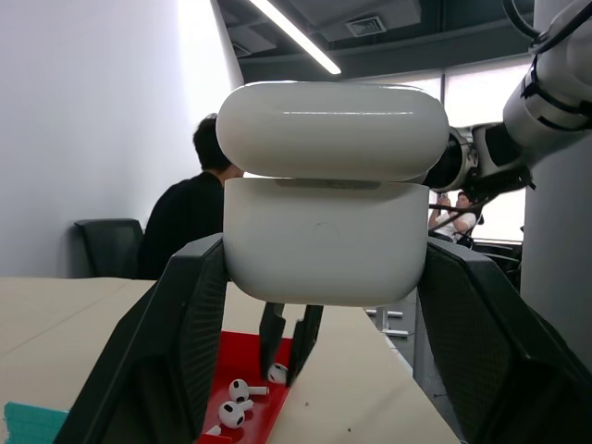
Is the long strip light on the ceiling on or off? The strip light on the ceiling is on.
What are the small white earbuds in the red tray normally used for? They are normally used for listening to music or other audio.
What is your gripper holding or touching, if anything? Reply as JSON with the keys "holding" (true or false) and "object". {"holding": true, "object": "white case"}
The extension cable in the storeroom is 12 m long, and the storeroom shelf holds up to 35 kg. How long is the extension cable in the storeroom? The extension cable in the storeroom is 12 m long.
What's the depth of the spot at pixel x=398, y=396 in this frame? About 0.332 metres.
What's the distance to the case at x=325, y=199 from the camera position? About 0.087 metres.
